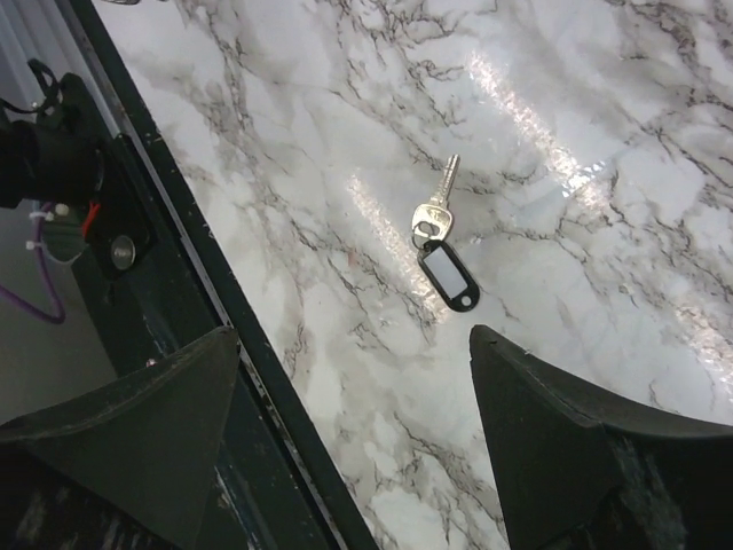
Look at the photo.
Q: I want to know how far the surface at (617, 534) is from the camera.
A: I'd estimate 6.6 centimetres.
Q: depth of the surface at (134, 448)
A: Close to 8.5 centimetres.
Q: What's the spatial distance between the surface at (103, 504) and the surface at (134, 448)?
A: I get 1.1 centimetres.
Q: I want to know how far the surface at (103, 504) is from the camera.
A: Looks like 7.5 centimetres.
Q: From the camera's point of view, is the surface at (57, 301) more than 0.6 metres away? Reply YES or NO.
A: NO
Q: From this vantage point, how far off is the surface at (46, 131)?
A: I'd estimate 35.6 centimetres.
